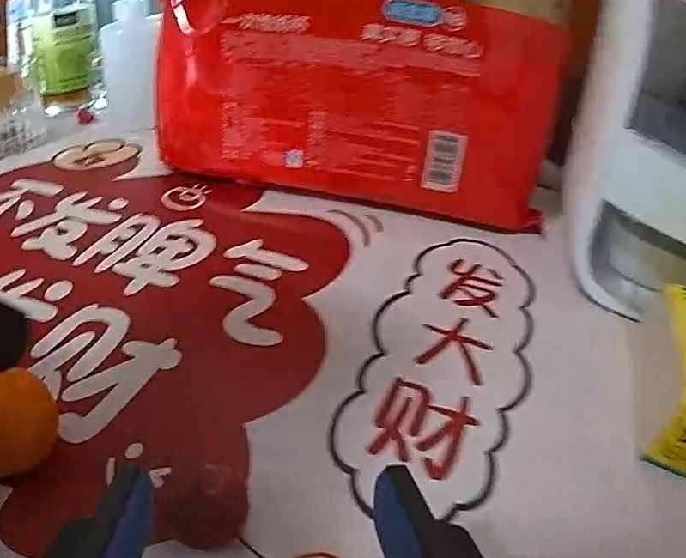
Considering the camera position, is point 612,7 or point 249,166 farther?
point 249,166

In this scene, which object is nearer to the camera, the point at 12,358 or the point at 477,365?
the point at 12,358

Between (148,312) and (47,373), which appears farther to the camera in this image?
(148,312)

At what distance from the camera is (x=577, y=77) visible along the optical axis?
1.171 feet

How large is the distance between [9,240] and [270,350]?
206 millimetres

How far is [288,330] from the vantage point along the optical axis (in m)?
0.266

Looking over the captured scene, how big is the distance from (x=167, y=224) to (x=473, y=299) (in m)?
0.200

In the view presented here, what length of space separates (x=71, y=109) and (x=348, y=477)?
499 millimetres

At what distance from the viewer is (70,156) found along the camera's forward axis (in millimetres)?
413

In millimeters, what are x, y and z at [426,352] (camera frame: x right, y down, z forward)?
(43, 37, 265)

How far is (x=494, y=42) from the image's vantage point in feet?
0.986

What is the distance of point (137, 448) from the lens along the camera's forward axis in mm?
195

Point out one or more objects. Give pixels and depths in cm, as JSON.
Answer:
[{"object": "dark red fruit", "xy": [205, 505], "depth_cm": 15.5}]

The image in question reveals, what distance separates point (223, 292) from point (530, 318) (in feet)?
0.586

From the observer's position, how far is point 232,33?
1.042ft

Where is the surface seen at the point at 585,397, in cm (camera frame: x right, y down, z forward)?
(13.1, 5.8, 25.3)

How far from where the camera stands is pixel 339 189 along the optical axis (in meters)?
0.369

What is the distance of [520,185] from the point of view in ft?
1.163
